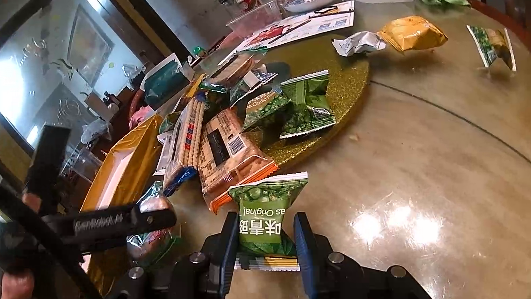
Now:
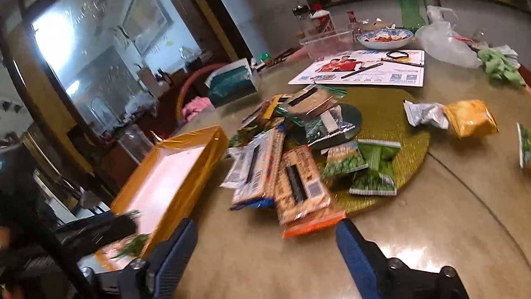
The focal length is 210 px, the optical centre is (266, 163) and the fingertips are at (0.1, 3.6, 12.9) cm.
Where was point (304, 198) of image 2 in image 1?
[226, 158]
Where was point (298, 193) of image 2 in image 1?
[220, 155]
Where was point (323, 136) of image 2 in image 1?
[244, 94]
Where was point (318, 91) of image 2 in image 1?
[239, 56]
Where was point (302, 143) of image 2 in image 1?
[225, 108]
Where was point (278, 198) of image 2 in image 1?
[200, 168]
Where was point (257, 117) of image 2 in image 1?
[182, 98]
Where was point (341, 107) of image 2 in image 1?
[266, 66]
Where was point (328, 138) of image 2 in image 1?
[250, 94]
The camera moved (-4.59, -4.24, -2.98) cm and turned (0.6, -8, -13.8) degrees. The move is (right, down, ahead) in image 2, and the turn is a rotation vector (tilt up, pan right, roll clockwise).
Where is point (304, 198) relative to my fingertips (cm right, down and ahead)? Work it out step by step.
Same point in image 1: (226, 158)
Lens distortion: small
Corrected for the turn = (226, 158) rotated by (-0.6, 8, 13.8) degrees = (258, 154)
Parallax in x = 258 − 304 = -46 px
Pixels from centre = 258 − 266 = -8 px
Depth = (focal length × move right − pixels from centre × move ahead) ÷ parallax = (210 × (-4.59) − (-8) × (-2.98)) ÷ (-46) = (-963.9 − 23.84) ÷ (-46) = -987.74 ÷ (-46) = 21.5 cm
Right of the camera = (x − centre x) × depth ÷ focal length = (304 − 266) × 21.5 ÷ 210 = 3.9 cm
Down from the camera = (y − centre y) × depth ÷ focal length = (198 − 163) × 21.5 ÷ 210 = 3.6 cm
From the fingertips = (right, down, depth) − fingertips = (3.9, 3.6, 21.5) − (0.1, 3.6, 12.9) = (3.8, 0.0, 8.6) cm
Is that point where the fingertips would close? no
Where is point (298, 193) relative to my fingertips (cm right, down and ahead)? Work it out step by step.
Same point in image 1: (220, 155)
Lens distortion: small
Corrected for the turn = (220, 155) rotated by (-0.6, 8, 13.8) degrees = (253, 150)
Parallax in x = 253 − 298 = -45 px
Pixels from centre = 253 − 266 = -13 px
Depth = (focal length × move right − pixels from centre × move ahead) ÷ parallax = (210 × (-4.59) − (-13) × (-2.98)) ÷ (-45) = (-963.9 − 38.74) ÷ (-45) = -1002.64 ÷ (-45) = 22.3 cm
Right of the camera = (x − centre x) × depth ÷ focal length = (298 − 266) × 22.3 ÷ 210 = 3.4 cm
Down from the camera = (y − centre y) × depth ÷ focal length = (193 − 163) × 22.3 ÷ 210 = 3.2 cm
From the fingertips = (right, down, depth) − fingertips = (3.4, 3.2, 22.3) − (0.1, 3.6, 12.9) = (3.3, -0.4, 9.4) cm
Is that point where the fingertips would close? no
